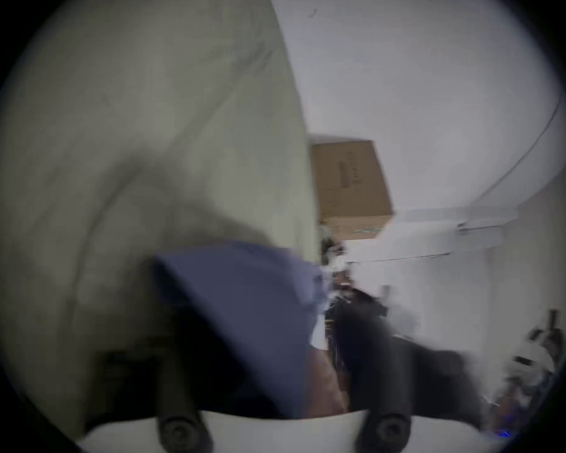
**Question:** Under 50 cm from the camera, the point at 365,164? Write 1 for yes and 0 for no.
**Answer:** 0

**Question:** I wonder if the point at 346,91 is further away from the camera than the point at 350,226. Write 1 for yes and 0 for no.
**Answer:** 0

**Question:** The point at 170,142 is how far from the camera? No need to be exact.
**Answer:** Somewhere near 8 cm.

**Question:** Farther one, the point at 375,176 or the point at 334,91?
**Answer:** The point at 375,176 sits farther back.

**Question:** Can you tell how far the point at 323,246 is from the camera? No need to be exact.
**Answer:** Around 106 cm.

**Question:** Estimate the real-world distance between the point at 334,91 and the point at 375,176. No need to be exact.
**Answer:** It's about 59 cm.

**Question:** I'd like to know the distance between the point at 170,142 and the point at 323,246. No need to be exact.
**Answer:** Around 104 cm.

